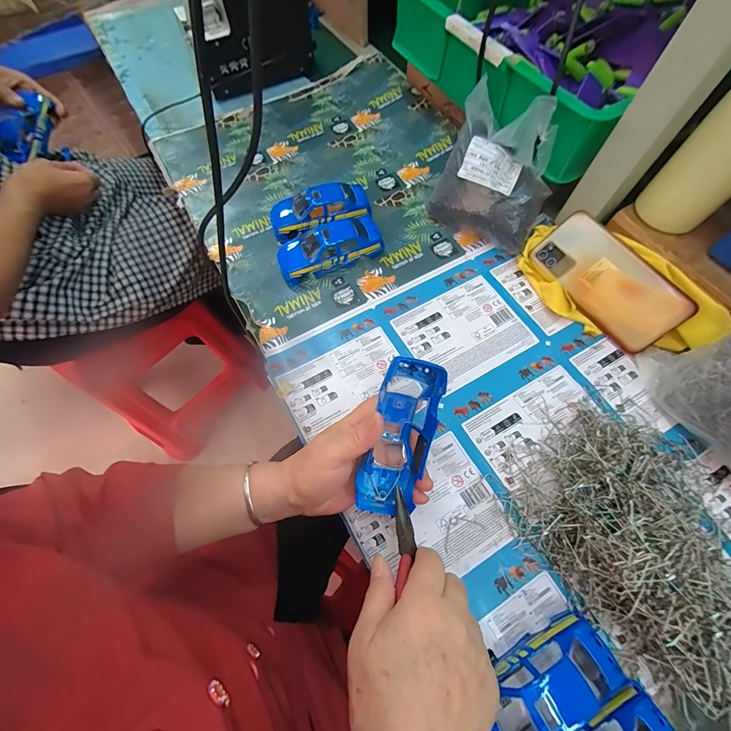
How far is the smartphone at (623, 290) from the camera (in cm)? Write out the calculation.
Edges: (550, 233), (668, 332)
Physical size across the line of sight ≈ 17.4 cm
Apparent size = sqrt((668 - 550)^2 + (332 - 233)^2) = 154 px
Focal length ≈ 340 px
Depth = focal length * physical size / apparent size = 340 * 17.4 / 154 = 38.4 cm
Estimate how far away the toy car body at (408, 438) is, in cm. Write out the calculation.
Edges: (421, 359), (377, 514)
Physical size across the line of sight ≈ 14.2 cm
Apparent size = sqrt((421 - 377)^2 + (514 - 359)^2) = 161 px
Depth = focal length * physical size / apparent size = 340 * 14.2 / 161 = 30.0 cm
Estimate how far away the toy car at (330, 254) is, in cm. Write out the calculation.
Edges: (279, 267), (378, 229)
Physical size across the line of sight ≈ 13.2 cm
Apparent size = sqrt((378 - 279)^2 + (267 - 229)^2) = 106 px
Depth = focal length * physical size / apparent size = 340 * 13.2 / 106 = 42.3 cm
